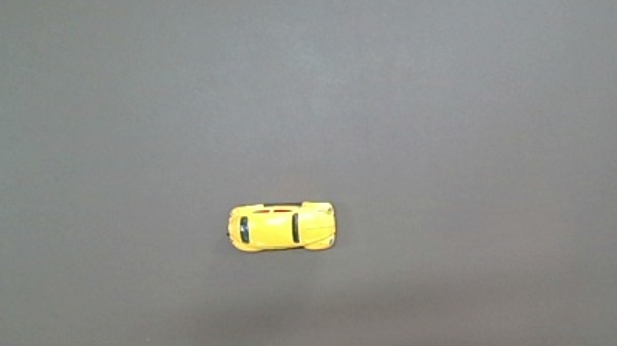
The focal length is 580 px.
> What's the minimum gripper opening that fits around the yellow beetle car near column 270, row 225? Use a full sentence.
Edge to edge, the yellow beetle car near column 270, row 225 spans 4.5 cm.
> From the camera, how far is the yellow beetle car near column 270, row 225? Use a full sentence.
The yellow beetle car near column 270, row 225 has a depth from the camera of 55.6 cm.
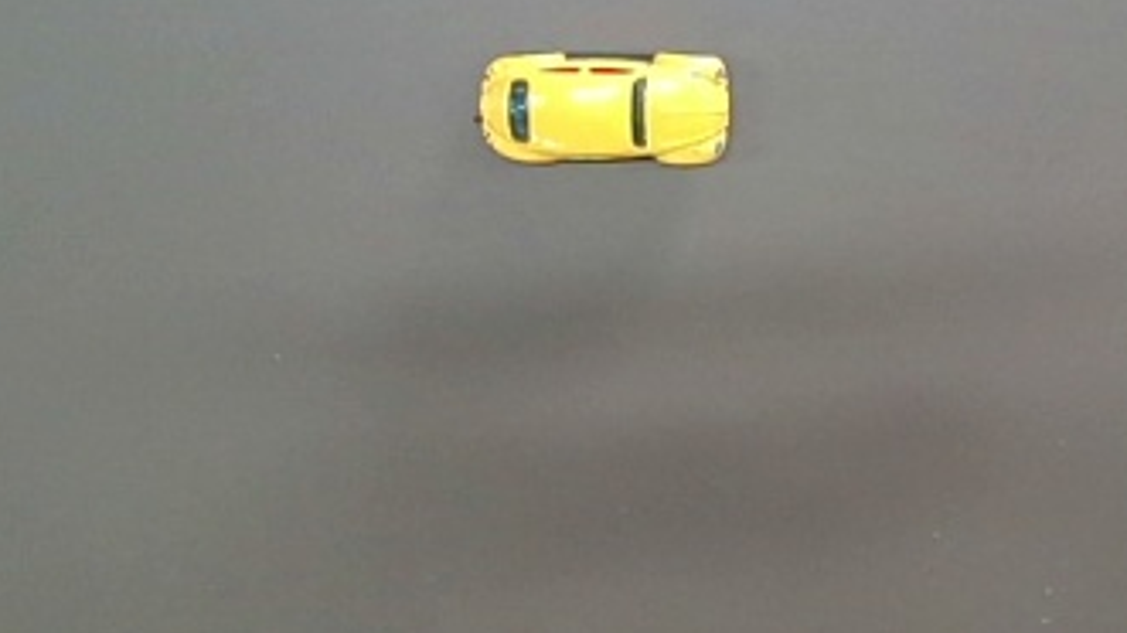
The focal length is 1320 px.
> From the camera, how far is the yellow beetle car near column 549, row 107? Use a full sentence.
The yellow beetle car near column 549, row 107 has a depth from the camera of 54.5 cm.
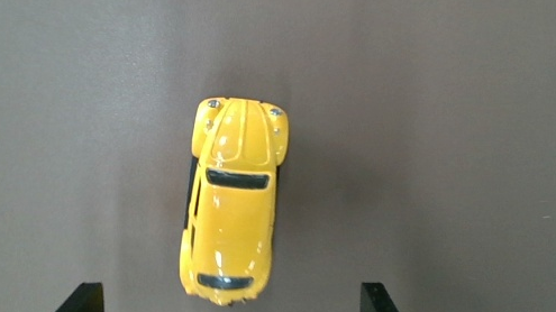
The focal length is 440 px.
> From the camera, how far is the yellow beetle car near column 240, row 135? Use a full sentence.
The yellow beetle car near column 240, row 135 has a depth from the camera of 20.3 cm.
